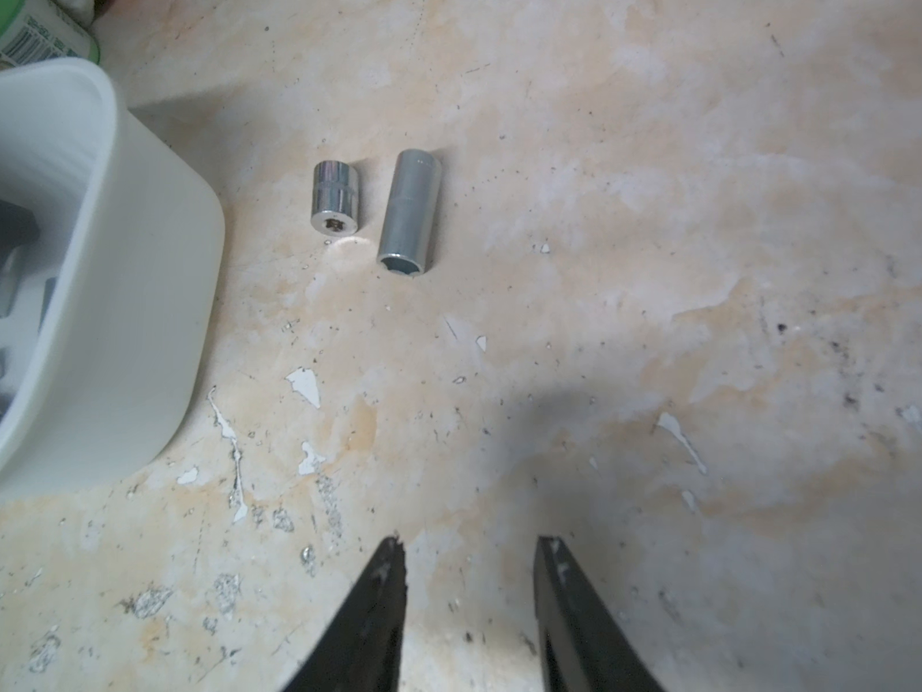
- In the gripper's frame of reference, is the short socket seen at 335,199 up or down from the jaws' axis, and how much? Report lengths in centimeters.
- Up by 6.3 cm.
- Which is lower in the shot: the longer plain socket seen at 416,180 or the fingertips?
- The fingertips.
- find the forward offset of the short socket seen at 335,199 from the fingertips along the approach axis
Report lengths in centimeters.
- 11.0 cm.
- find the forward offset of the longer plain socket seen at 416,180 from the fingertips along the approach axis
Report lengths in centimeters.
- 10.4 cm.
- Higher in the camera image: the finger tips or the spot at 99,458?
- The spot at 99,458.
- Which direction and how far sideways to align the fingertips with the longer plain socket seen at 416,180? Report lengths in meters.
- Left by 0.018 m.
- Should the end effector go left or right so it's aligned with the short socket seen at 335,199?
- Left.
